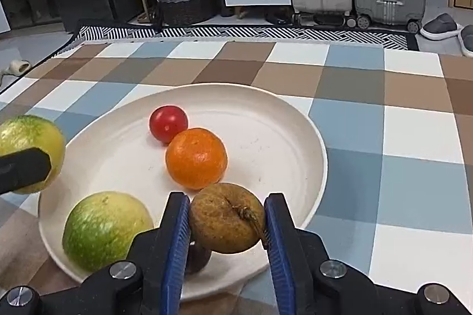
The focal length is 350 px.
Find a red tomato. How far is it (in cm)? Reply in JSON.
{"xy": [169, 122], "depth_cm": 26.3}
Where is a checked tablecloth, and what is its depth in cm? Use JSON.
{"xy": [435, 183], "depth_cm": 20.3}
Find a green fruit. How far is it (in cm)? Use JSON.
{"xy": [107, 231], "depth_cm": 15.9}
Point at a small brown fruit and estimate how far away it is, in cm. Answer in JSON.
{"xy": [226, 218], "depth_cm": 10.9}
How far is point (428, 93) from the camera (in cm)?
28.4
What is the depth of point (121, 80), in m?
0.401
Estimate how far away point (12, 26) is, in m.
2.538
